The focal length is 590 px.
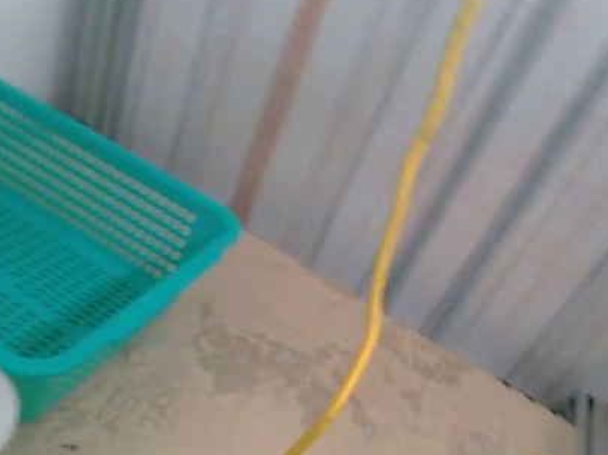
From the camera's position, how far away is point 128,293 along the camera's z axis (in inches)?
21.54

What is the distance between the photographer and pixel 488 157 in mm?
651

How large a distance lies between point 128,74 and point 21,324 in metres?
0.434

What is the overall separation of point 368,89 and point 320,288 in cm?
23.0

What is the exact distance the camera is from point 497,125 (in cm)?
63.7

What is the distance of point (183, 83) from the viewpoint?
2.522 ft

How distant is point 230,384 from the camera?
505 mm

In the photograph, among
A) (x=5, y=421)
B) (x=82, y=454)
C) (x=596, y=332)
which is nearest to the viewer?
(x=5, y=421)

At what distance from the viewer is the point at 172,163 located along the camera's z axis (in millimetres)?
817

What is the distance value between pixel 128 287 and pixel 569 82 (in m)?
0.472

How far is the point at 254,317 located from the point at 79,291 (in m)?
0.173

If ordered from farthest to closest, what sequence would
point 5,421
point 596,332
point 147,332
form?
1. point 596,332
2. point 147,332
3. point 5,421

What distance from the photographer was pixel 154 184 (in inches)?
21.46

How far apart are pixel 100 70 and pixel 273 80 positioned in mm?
259

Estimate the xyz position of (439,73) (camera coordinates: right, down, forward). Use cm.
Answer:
(14.6, -16.6, 65.9)

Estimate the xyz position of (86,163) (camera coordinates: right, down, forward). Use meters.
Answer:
(-0.211, -0.062, 0.565)

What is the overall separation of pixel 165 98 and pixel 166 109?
0.045ft

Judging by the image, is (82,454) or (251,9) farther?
(251,9)

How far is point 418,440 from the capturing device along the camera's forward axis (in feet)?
1.747

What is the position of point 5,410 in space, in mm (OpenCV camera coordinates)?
(-157, 96, 292)

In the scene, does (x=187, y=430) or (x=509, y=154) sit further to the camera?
(x=509, y=154)

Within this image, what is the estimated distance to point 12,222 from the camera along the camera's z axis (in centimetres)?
57.2

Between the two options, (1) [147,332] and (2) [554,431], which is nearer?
(1) [147,332]
